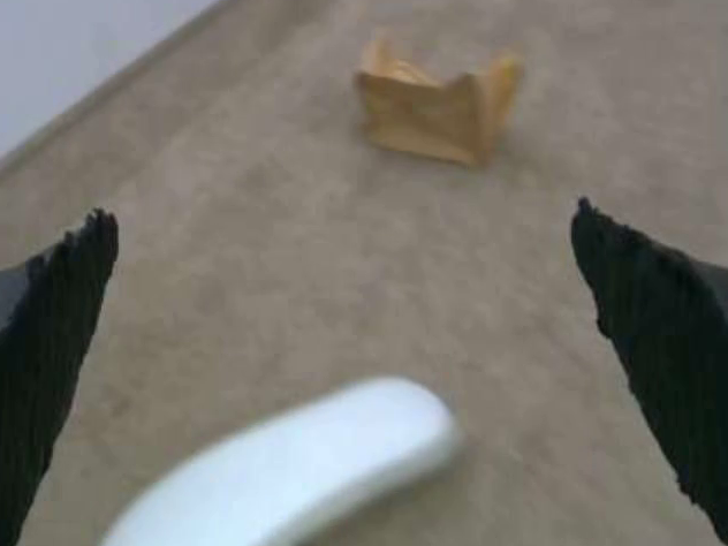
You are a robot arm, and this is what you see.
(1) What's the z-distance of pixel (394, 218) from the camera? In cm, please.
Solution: 56
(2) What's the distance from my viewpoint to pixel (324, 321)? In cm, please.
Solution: 49
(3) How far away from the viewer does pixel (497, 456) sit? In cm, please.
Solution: 42
